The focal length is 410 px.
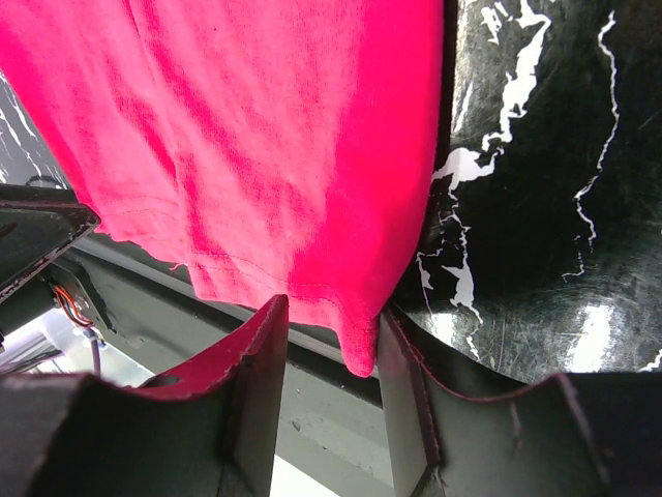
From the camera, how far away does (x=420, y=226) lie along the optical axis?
12.0cm

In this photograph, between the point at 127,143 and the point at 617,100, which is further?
the point at 127,143

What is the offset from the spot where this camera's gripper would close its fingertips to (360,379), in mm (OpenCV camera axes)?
(14, 42, 46)

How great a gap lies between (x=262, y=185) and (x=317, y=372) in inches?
4.34

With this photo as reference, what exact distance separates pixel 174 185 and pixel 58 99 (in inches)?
3.25

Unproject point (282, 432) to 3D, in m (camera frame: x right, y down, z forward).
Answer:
(-0.036, 0.122, 0.275)

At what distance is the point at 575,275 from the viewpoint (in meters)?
0.103

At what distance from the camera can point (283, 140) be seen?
126 mm

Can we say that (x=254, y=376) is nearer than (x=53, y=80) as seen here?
Yes

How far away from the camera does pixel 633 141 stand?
0.266ft

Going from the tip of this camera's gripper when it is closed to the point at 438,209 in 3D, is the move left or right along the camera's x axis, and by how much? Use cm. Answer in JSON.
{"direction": "right", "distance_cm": 3.1}

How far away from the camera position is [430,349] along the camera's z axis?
93 mm

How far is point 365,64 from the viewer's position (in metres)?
0.099

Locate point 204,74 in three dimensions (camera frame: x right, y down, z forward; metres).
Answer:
(-0.042, -0.058, 0.130)

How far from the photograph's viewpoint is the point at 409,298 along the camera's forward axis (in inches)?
5.57

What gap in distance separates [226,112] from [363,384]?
13.5 centimetres

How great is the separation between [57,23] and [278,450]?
28.5cm

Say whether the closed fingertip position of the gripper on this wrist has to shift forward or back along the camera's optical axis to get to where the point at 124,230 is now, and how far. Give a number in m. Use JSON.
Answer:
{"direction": "forward", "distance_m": 0.058}

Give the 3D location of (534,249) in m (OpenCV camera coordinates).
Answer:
(0.052, -0.001, 0.105)

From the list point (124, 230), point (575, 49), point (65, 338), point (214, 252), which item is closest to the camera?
point (575, 49)

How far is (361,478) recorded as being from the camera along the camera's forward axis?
9.41 inches

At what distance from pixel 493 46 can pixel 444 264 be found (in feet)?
0.202

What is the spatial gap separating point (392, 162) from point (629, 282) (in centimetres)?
6.4

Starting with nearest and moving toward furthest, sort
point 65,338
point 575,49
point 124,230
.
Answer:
point 575,49 < point 124,230 < point 65,338

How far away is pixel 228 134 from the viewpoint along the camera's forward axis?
0.136 m

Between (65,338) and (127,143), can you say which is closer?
(127,143)

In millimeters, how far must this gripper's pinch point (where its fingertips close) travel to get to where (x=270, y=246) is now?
31
